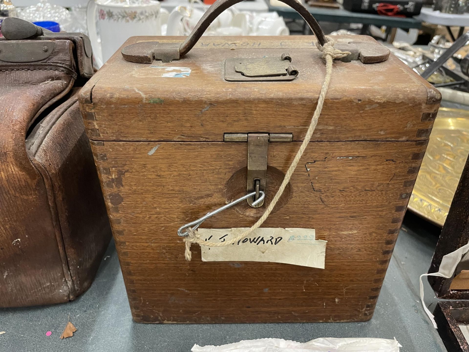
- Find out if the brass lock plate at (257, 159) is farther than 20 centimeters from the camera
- yes
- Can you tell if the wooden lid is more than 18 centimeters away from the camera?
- yes
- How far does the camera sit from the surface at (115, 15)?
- approximately 62.4 centimeters
